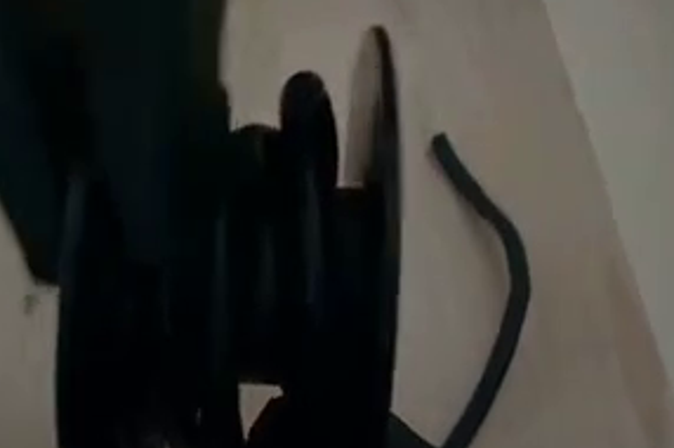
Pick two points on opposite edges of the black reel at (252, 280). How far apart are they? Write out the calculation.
Physical span ≈ 3.8 cm
Opposite edges: (60, 280), (397, 280)
Span in the image = 397 - 60 = 337 px
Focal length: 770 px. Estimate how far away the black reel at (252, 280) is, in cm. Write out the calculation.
Distance = focal length × physical span / span in the image = 770 × 3.8 / 337 = 8.7 cm
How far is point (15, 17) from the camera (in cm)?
7.4
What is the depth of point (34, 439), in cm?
16.3
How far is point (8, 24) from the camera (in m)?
0.074
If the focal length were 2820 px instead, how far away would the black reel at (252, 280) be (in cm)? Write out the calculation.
Distance = focal length × physical span / span in the image = 2820 × 3.8 / 337 = 31.8 cm
